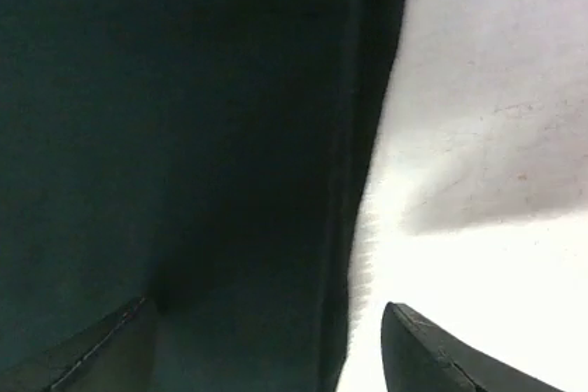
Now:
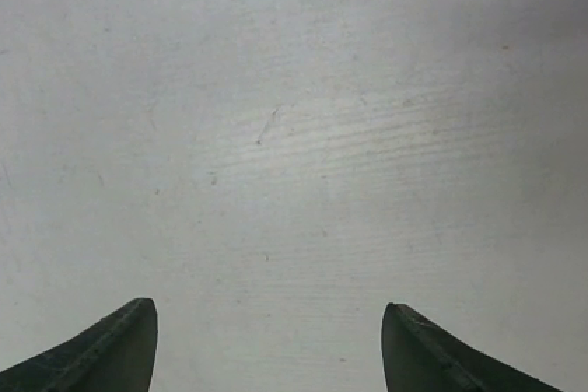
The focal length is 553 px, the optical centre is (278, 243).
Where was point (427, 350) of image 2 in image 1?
on the gripper
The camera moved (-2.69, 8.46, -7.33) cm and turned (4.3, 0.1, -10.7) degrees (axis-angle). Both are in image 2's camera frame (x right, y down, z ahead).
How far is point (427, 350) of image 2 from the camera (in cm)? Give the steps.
Same point in image 1: it moves with the camera, so can't triangulate
Depth: about 10.6 cm
